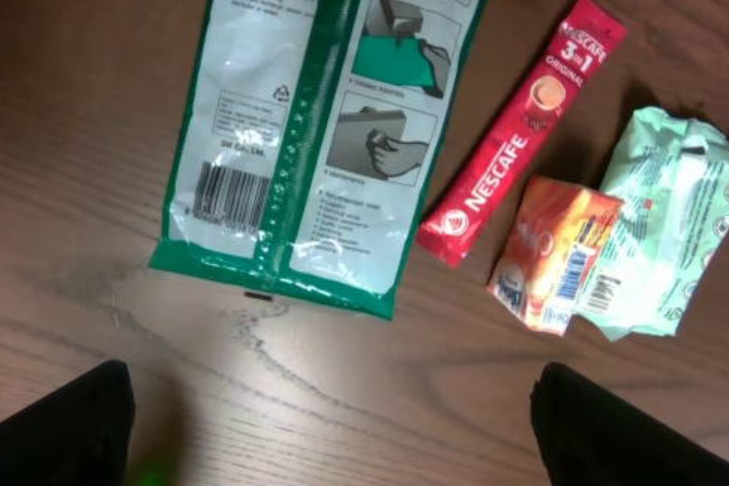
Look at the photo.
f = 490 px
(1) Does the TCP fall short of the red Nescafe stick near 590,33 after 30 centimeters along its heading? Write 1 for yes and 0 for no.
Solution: 0
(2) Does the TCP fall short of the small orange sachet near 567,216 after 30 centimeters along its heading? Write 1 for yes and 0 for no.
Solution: 0
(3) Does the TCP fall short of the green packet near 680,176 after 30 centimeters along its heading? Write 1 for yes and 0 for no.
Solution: 0
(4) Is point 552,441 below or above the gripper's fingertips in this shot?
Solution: Point 552,441 appears below the gripper's fingertips in the shot.
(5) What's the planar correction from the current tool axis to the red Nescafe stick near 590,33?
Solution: It's 136 millimeters right and 47 millimeters up in the gripper's frame.
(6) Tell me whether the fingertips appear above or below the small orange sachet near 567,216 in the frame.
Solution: The fingertips appear below the small orange sachet near 567,216 in the frame.
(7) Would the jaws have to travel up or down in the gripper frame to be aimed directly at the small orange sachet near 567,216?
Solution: It's down in the gripper's frame.
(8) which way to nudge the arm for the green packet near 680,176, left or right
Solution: Going by the photo, right.
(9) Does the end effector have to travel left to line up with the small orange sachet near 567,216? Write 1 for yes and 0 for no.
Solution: 0
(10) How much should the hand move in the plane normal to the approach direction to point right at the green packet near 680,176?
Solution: The in-plane displacement from the gripper axis to the green packet near 680,176 amounts to 189 millimeters right and 22 millimeters down.
